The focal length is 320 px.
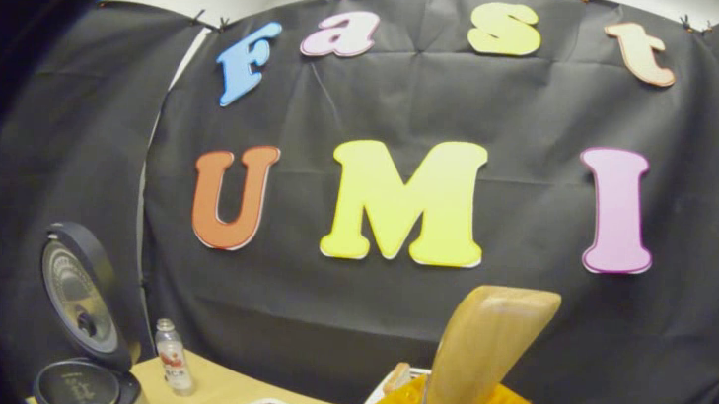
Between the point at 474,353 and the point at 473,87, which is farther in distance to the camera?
the point at 473,87

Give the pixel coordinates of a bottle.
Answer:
[172,355]

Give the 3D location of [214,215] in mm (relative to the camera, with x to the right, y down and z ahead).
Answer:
(-413, 24, 832)

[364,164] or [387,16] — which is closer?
[364,164]

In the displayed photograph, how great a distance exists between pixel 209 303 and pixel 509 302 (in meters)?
0.903

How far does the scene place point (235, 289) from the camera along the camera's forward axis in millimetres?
768

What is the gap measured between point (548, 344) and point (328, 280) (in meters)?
0.507

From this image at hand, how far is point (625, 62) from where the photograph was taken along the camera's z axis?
54.4cm

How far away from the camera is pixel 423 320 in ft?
1.983

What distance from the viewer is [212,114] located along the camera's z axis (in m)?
0.922

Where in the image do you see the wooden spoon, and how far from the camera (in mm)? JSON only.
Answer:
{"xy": [485, 351], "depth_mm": 68}

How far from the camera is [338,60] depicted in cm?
82.0

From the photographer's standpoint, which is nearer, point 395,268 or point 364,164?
point 395,268

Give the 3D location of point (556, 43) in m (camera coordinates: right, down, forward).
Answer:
(0.468, -0.516, 0.634)

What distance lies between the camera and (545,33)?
2.128ft

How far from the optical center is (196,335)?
0.798 m

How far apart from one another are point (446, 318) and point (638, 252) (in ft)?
1.442

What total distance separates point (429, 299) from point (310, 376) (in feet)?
1.253

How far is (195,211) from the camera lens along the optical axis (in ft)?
2.811
